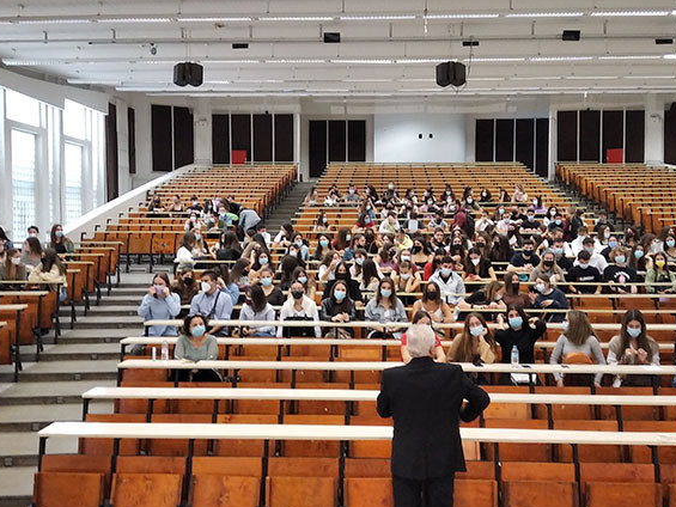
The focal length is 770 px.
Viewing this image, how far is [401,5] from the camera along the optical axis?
13.4m

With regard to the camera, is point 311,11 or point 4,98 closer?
point 311,11

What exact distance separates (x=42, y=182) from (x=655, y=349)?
17.5m

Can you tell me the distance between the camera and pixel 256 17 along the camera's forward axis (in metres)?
13.0

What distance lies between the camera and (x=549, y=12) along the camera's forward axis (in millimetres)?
12779

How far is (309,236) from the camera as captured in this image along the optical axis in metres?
15.4

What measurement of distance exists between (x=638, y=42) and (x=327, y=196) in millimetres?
8411

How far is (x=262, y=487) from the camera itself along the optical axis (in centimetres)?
478

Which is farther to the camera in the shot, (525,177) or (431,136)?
(431,136)

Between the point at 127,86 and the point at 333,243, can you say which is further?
the point at 127,86

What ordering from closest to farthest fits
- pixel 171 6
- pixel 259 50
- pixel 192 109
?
pixel 171 6
pixel 259 50
pixel 192 109

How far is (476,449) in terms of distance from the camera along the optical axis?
509 centimetres

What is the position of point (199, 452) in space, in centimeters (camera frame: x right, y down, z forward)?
(-98, 141, 550)

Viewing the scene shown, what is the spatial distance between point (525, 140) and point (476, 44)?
14.7m

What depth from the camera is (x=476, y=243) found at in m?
11.2

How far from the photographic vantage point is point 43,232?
67.4ft

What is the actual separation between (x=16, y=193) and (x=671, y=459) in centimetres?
1756

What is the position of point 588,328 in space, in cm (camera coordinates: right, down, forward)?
(214, 64, 658)

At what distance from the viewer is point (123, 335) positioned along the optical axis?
31.9ft

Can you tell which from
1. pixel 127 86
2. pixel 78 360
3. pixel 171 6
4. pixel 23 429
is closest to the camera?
pixel 23 429

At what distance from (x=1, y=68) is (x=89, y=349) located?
1136 cm

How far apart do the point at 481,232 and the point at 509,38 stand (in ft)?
16.3

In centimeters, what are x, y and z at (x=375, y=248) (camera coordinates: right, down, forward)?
(61, -9, 1269)
